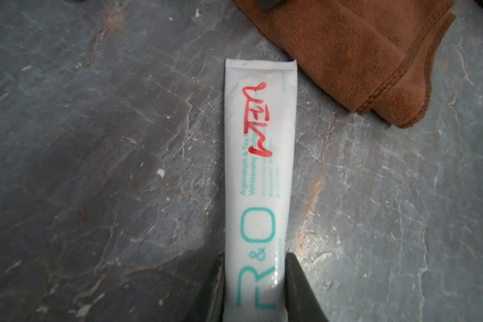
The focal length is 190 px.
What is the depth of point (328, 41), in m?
0.13
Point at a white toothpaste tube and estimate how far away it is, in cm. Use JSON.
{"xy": [258, 174], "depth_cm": 9.6}
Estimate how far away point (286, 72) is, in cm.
12.6
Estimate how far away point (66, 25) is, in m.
0.11
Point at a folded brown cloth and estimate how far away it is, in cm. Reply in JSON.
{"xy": [361, 52], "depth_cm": 12.2}
